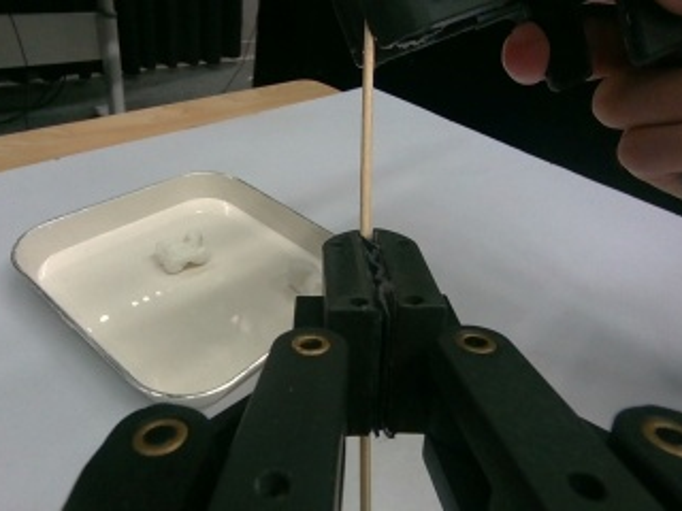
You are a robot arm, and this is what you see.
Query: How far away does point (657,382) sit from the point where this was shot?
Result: 269 millimeters
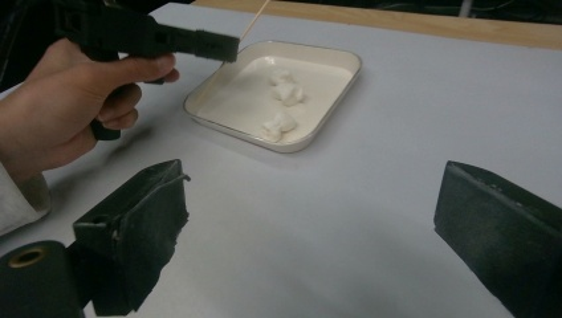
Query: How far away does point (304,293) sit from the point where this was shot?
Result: 171 millimeters
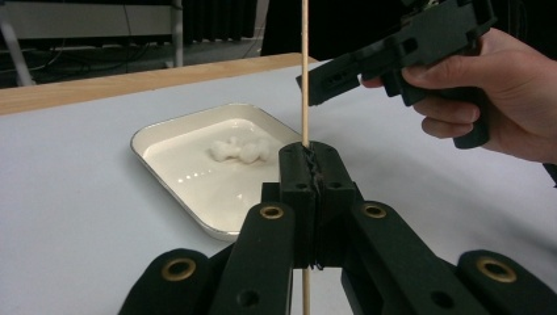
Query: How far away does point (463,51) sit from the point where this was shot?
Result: 192 millimeters
